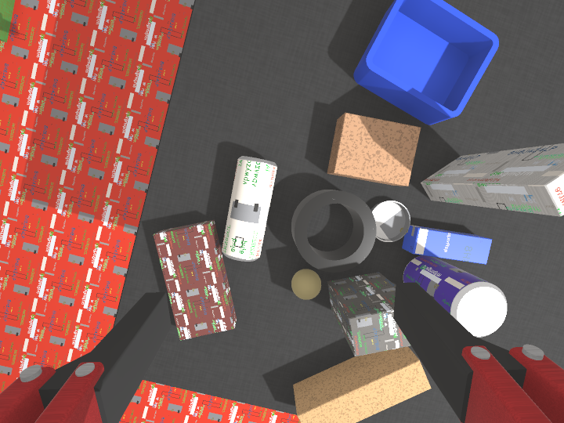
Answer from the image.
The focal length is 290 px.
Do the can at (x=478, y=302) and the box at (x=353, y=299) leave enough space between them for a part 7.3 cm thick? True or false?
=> false
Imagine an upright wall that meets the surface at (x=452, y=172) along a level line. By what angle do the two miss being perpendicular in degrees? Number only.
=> 90
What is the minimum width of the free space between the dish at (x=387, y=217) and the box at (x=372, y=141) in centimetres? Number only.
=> 2.2
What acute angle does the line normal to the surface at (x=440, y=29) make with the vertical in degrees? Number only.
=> 90
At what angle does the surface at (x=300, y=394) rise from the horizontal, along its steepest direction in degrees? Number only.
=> 90
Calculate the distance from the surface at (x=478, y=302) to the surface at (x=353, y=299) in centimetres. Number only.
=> 13.5
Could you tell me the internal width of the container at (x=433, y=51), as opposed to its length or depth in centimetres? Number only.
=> 9.8
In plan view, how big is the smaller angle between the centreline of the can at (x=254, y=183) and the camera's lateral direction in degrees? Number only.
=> 79
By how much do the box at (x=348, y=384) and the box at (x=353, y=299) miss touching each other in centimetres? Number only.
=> 6.5
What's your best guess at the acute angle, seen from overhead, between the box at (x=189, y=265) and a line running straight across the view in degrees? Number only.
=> 79
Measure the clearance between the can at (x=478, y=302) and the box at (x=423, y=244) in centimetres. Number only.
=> 0.4
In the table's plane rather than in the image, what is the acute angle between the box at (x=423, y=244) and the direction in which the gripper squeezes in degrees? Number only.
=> 11
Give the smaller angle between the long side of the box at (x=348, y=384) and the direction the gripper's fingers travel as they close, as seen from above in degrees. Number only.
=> 22
